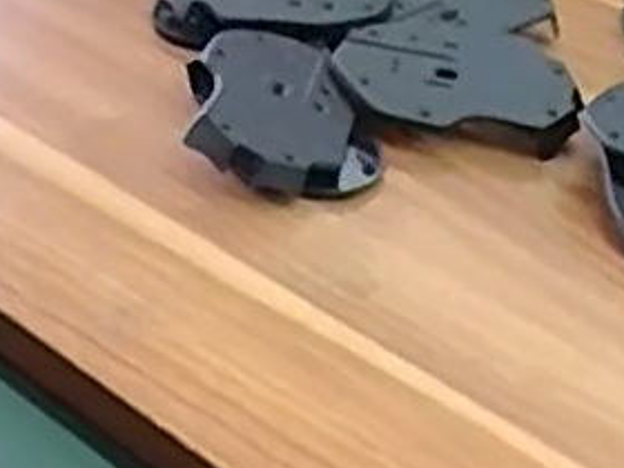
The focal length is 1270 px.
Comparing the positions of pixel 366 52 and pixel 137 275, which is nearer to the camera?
pixel 137 275

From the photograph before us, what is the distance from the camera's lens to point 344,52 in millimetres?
635

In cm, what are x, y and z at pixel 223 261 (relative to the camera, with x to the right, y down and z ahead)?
(-3.6, 1.1, 52.1)

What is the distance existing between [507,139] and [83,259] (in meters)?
0.22

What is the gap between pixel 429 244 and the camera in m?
0.56

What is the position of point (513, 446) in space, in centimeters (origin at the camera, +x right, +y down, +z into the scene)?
(7.1, 7.6, 46.2)

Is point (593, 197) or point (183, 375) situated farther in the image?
point (593, 197)

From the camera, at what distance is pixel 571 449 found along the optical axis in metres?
0.47

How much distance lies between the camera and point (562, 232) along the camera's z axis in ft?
1.90

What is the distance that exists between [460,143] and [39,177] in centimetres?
19.9

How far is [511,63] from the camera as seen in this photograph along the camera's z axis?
0.63m

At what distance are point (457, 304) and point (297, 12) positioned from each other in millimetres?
214

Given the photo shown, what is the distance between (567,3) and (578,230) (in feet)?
0.68

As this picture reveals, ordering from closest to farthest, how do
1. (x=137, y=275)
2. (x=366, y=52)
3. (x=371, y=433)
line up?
(x=371, y=433) < (x=137, y=275) < (x=366, y=52)

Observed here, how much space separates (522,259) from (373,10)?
7.24 inches

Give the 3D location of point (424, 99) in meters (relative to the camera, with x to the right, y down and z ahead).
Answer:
(0.052, -0.063, 0.611)

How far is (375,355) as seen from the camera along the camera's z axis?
494mm

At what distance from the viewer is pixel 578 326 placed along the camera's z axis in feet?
1.73

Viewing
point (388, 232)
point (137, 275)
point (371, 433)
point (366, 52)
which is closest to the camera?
point (371, 433)

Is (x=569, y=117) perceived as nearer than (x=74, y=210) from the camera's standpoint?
No

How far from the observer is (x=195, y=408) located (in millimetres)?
463

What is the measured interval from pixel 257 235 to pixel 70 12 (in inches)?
8.03

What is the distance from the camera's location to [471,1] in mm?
692
